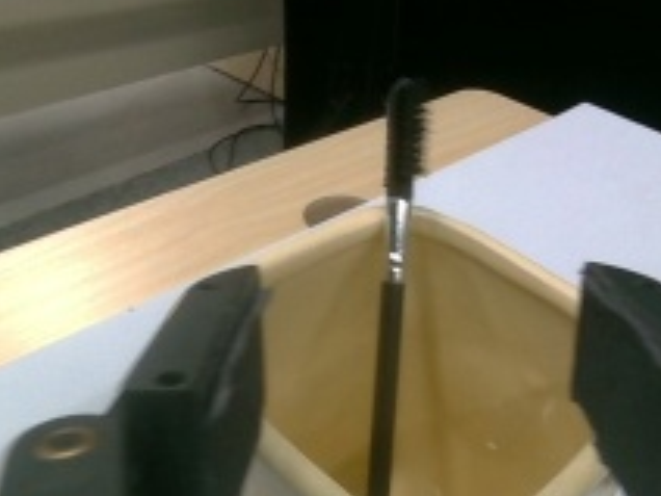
Determine the distance from the point at (294, 135) to the thin brush at pixel (391, 310). (in centimeters) Just the number.

147.4

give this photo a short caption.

gripper around a spoolie-style brush and beige container

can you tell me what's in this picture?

a thin dark brush with black bristles stands upright at a beige container on a white surface, with black gripper fingers on either side and a wooden surface behind.

What depth does the camera see the thin brush at pixel (391, 310) at in centimeters? Just the number.

15.5

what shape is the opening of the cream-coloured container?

it's roughly square with rounded corners.

